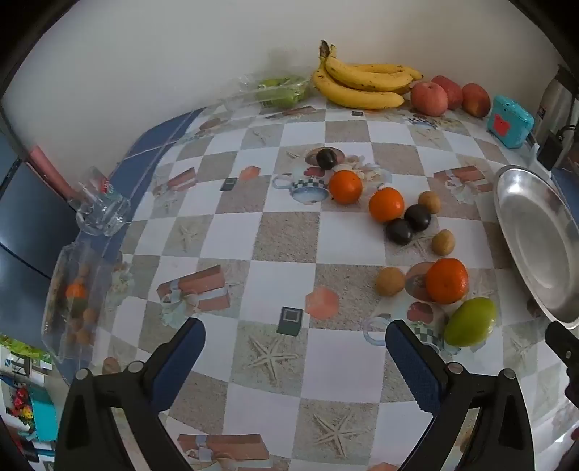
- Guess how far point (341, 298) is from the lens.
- 7.6 inches.
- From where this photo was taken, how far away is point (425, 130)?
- 10.7 inches.
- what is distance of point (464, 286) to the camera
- 5.7 inches.
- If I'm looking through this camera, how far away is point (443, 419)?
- 1.6 inches.
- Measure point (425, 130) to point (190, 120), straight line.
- 20.6 inches.
